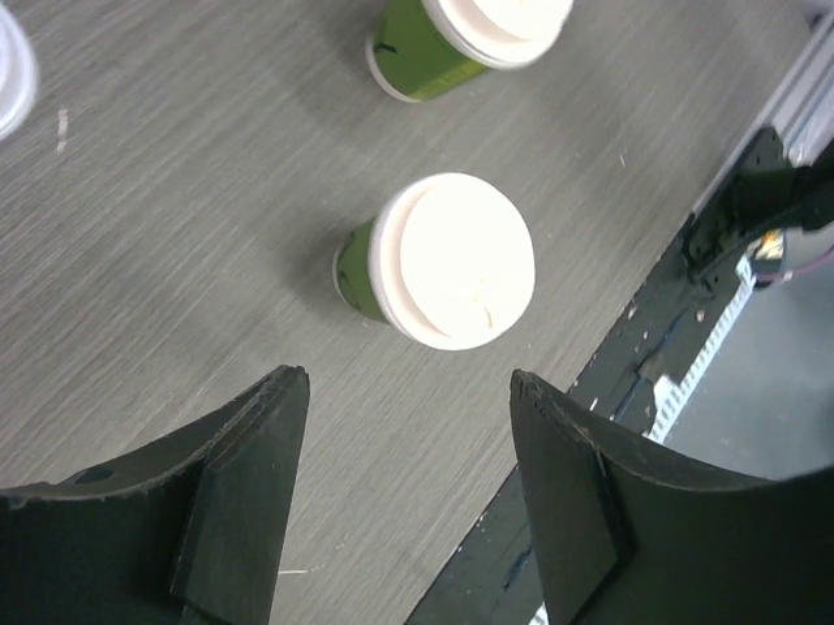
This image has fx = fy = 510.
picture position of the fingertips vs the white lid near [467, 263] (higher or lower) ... Lower
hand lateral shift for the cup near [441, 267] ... Right by 1.5 cm
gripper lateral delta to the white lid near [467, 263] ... Right by 2.8 cm
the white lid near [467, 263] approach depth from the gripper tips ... 9.5 cm
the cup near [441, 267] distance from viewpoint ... 24.0 cm
